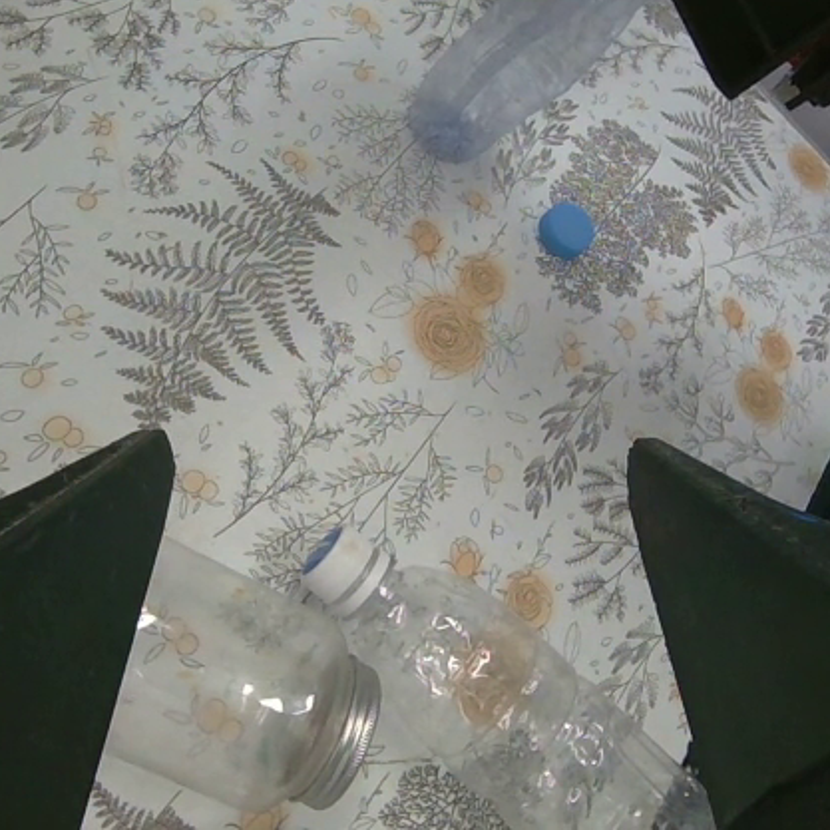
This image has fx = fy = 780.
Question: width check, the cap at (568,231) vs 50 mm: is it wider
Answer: No.

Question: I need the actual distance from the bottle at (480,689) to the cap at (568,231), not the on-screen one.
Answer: 25.6 cm.

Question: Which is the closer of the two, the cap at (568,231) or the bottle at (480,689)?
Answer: The bottle.

